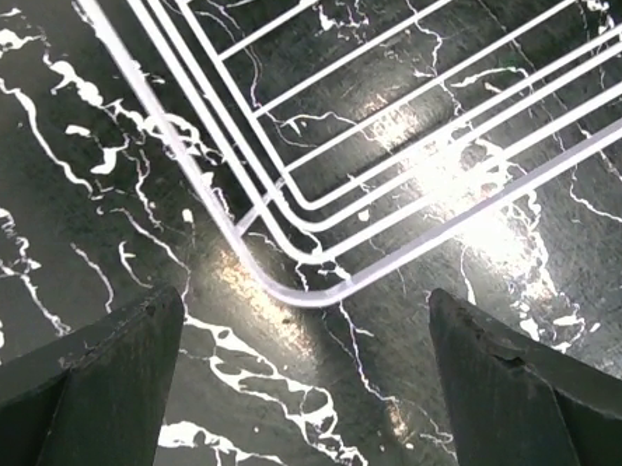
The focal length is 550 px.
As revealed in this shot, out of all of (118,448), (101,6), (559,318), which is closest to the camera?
(118,448)

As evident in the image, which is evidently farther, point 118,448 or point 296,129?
point 296,129

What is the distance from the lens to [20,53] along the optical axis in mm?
264

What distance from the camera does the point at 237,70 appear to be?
268 mm

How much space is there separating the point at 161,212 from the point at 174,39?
8.5 cm

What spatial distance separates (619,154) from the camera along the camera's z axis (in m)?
0.280

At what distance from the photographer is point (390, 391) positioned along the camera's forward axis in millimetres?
299

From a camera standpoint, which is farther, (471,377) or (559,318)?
(559,318)

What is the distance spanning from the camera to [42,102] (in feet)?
0.881

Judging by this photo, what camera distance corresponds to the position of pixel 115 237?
0.921 feet

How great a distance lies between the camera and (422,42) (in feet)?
0.879

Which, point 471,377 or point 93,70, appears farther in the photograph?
point 93,70

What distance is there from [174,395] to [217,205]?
107 millimetres

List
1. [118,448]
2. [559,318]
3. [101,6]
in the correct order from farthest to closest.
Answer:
[559,318] → [101,6] → [118,448]

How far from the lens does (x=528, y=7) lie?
0.874ft

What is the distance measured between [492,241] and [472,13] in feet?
0.379

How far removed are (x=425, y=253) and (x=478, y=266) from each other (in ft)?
0.097

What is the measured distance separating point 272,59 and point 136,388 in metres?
0.197

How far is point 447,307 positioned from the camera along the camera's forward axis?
5.41 inches

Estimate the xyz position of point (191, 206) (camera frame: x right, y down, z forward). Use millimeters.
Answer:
(-61, -14, 279)

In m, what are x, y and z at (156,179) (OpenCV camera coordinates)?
(-0.078, -0.027, 0.276)

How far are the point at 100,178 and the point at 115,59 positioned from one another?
5.9 centimetres

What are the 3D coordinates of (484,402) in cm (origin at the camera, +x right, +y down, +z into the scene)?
(3.4, 3.3, 10.6)
